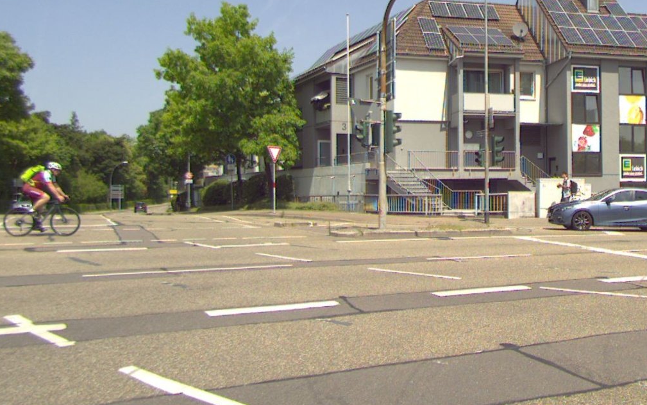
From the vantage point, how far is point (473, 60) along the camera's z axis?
32.5 metres

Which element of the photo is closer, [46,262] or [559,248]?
[46,262]

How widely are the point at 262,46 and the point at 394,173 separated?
11.4 meters

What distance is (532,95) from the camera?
108 feet

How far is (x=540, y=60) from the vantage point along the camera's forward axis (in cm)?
3262

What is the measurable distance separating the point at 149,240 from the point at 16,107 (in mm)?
51681

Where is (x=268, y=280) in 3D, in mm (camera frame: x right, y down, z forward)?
(-716, 1027, 8904)

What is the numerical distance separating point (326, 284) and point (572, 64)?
26.7m

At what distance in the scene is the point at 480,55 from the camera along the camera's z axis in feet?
102

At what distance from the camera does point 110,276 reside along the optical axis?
30.8 feet

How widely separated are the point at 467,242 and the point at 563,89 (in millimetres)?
19824

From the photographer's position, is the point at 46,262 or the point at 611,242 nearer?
the point at 46,262

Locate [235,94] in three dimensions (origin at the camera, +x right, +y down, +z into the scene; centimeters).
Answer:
(-455, -551, 3459)

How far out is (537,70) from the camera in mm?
32860

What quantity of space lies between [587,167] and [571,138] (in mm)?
3597

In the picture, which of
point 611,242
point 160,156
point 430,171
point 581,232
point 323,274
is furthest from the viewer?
point 160,156

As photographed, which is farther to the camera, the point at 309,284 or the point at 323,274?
the point at 323,274

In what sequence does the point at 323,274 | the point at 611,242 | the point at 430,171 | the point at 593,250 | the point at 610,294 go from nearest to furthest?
the point at 610,294
the point at 323,274
the point at 593,250
the point at 611,242
the point at 430,171

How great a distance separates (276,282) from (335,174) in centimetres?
2694

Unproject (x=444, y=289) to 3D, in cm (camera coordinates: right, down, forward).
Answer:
(160, 111, 824)

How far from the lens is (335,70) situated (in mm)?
36272

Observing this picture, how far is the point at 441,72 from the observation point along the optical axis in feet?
106

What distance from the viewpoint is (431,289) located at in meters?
8.25
